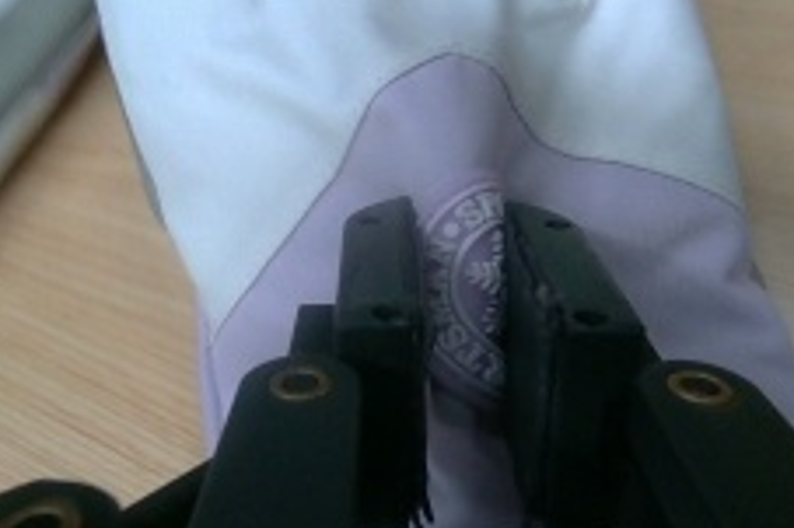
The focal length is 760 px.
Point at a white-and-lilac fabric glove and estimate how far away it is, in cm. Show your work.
Position in the image: (400, 5)
Opposite edges: (194, 280), (721, 114)
Span in pixels = sqrt((721 - 194)**2 + (280 - 114)**2) = 553 px
Physical span ~ 10.7 cm
Depth = focal length * physical span / span in pixels = 760 * 10.7 / 553 = 14.7 cm
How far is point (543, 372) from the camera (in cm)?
7.9
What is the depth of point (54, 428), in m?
0.167
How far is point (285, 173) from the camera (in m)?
0.139
